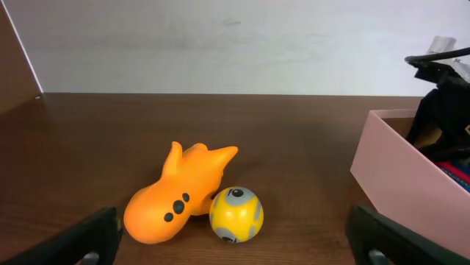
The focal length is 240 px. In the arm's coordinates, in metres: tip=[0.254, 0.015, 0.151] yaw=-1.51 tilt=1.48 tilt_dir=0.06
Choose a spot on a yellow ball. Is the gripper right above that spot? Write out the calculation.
Yellow ball: pixel (236, 213)
Going straight down, the gripper lands: below the image
Error right in the image ≈ 0.001 m
Error up in the image ≈ 0.095 m
Image right, in the arm's axes = (cos(yaw), sin(yaw)) = (cos(-1.51), sin(-1.51)) = (0.061, -0.998)
Image up, in the arm's axes = (-sin(yaw), cos(yaw)) = (0.998, 0.061)
Move = error right × image right + error up × image up = 0.001 × (0.061, -0.998) + 0.095 × (0.998, 0.061) = (0.095, 0.005) m
New position = tip + move = (0.254, 0.015) + (0.095, 0.005) = (0.349, 0.020) m
Length of the move = √(0.095² + 0.005²) = 0.095 m
Lined up (within 0.02 m)? 0.095 ≥ 0.02, so no
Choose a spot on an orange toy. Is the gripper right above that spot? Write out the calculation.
Orange toy: pixel (175, 199)
Going straight down, the gripper lands: below the image
Error right in the image ≈ -0.063 m
Error up in the image ≈ 0.112 m
Image right, in the arm's axes = (cos(yaw), sin(yaw)) = (cos(-1.51), sin(-1.51)) = (0.061, -0.998)
Image up, in the arm's axes = (-sin(yaw), cos(yaw)) = (0.998, 0.061)
Move = error right × image right + error up × image up = -0.063 × (0.061, -0.998) + 0.112 × (0.998, 0.061) = (0.108, 0.070) m
New position = tip + move = (0.254, 0.015) + (0.108, 0.070) = (0.362, 0.085) m
Length of the move = √(0.108² + 0.070²) = 0.129 m
Lined up (within 0.02 m)? 0.129 ≥ 0.02, so no
